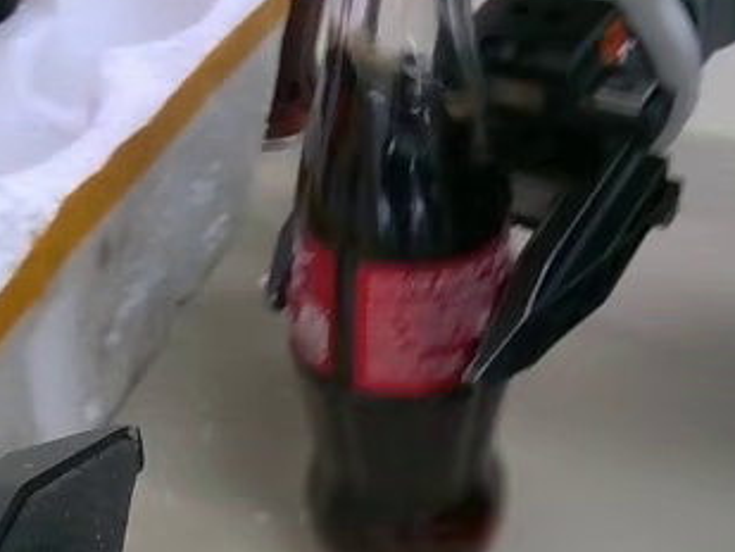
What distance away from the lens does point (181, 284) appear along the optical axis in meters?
0.321

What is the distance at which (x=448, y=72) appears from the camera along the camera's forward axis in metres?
0.189

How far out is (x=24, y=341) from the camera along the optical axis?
22.0cm

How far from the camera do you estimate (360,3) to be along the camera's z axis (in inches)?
7.21

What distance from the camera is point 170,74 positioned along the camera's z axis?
268 millimetres

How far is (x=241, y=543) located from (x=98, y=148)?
0.117m

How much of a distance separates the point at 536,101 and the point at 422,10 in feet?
0.212

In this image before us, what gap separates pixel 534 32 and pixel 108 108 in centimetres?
11.2

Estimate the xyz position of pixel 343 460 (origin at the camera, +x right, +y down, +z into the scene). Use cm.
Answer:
(-0.6, 4.7, 23.5)

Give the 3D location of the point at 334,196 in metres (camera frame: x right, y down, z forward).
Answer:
(-0.007, -0.016, 0.199)

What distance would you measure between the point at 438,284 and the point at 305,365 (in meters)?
0.040

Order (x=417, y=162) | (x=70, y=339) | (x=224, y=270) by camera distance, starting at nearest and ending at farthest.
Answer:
(x=417, y=162) → (x=70, y=339) → (x=224, y=270)

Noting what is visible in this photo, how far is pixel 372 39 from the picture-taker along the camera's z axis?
18.5 centimetres

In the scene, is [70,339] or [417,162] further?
[70,339]

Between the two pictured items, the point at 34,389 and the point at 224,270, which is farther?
the point at 224,270

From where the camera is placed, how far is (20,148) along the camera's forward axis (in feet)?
0.929

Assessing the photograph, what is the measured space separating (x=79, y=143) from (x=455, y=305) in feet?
0.349

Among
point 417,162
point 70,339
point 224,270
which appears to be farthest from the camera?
point 224,270

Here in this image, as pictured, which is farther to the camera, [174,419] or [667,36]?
[174,419]

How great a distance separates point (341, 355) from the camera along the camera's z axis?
21.1 centimetres

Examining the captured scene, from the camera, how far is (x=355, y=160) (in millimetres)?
194

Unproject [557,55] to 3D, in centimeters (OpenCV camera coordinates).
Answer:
(4.6, -5.3, 23.6)
